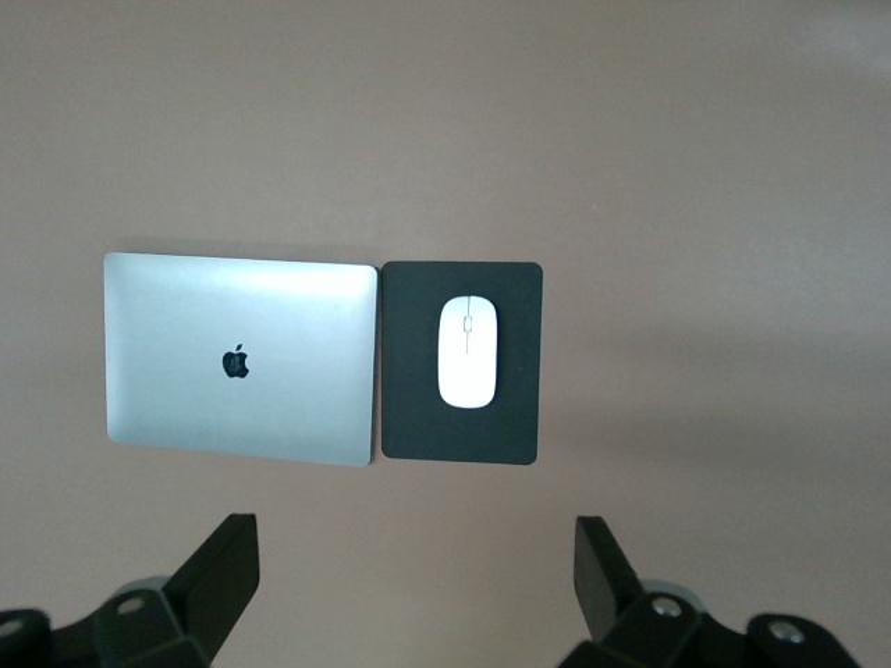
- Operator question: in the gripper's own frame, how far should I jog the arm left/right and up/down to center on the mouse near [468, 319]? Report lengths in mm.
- right by 28 mm; up by 50 mm
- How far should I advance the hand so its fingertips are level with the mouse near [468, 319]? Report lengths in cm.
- 37.7 cm
